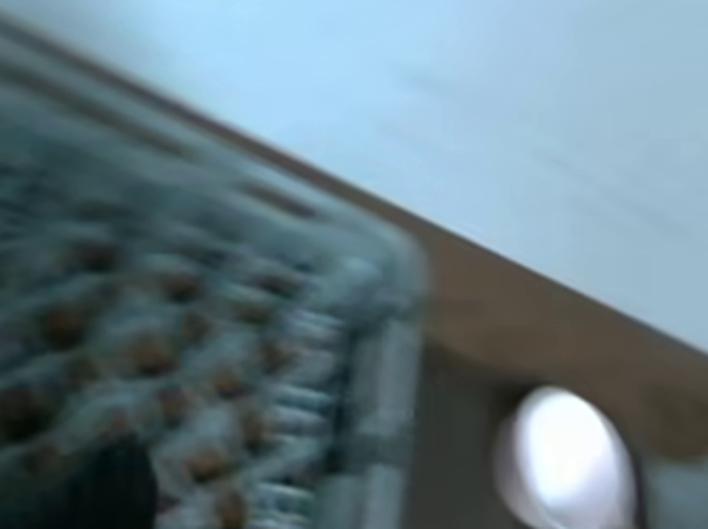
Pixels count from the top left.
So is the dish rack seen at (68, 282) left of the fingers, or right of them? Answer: To grasp the dish rack seen at (68, 282), the jaws have to slide left.
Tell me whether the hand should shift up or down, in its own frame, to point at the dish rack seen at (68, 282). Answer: For pointing at the dish rack seen at (68, 282), the required vertical shift in the gripper's frame is down.
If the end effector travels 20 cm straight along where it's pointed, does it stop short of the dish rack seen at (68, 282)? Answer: Yes
